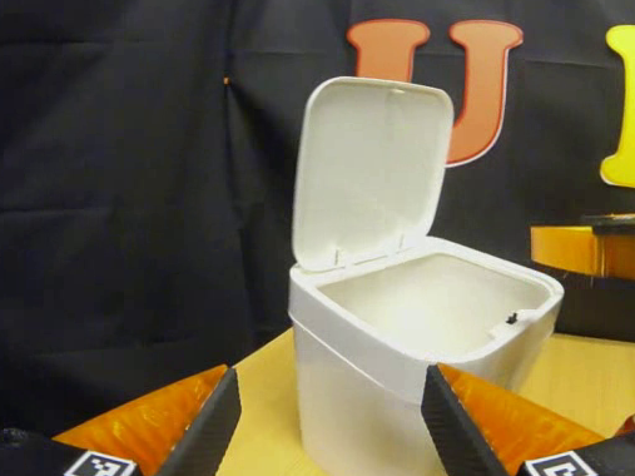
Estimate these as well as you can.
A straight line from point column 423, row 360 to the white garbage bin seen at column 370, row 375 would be 60mm long.
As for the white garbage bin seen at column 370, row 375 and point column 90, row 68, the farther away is point column 90, row 68.
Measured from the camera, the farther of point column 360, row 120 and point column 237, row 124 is point column 237, row 124.
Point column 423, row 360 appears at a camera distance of 228mm.
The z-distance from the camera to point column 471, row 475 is 87mm.
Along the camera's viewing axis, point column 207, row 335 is 941mm out.
